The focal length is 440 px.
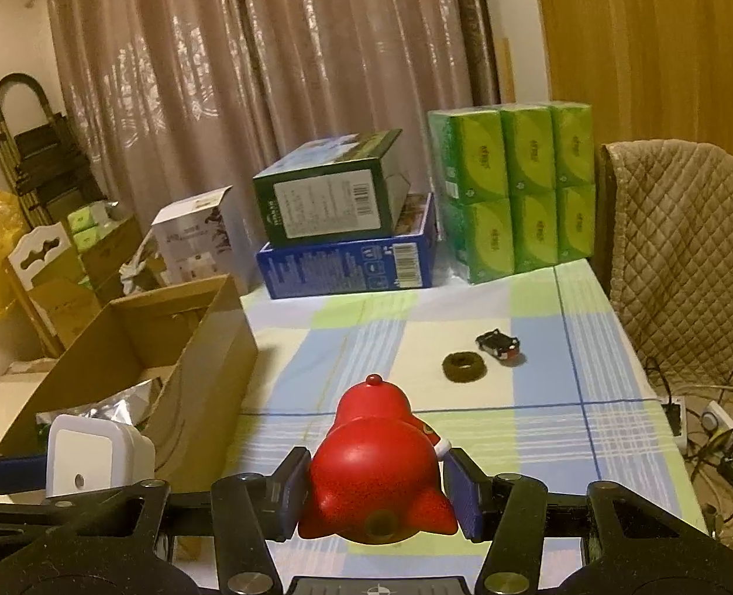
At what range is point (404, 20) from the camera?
1320mm

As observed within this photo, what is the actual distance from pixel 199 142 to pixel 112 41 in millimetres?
699

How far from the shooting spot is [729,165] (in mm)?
589

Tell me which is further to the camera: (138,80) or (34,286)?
(138,80)

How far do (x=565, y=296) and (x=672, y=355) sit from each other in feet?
1.35

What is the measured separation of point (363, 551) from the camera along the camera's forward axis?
1.051 ft

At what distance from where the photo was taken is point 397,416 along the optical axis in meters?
0.14

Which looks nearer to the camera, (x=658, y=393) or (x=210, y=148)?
(x=658, y=393)

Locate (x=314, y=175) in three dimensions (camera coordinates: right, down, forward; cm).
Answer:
(-7.7, -18.2, 62.8)

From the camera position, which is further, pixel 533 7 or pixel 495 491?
pixel 533 7

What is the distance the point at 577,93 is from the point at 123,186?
1946 mm

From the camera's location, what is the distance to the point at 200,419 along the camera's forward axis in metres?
0.41

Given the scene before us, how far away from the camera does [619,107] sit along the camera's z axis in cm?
64.0

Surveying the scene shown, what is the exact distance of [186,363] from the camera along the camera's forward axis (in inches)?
15.80

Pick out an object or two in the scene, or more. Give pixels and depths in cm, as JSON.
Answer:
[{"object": "slick red figurine", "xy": [377, 475], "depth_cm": 11.2}]

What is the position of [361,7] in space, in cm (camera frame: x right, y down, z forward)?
(-2.7, -106.5, 134.1)

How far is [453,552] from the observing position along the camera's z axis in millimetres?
305

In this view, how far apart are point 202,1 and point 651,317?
1.83m
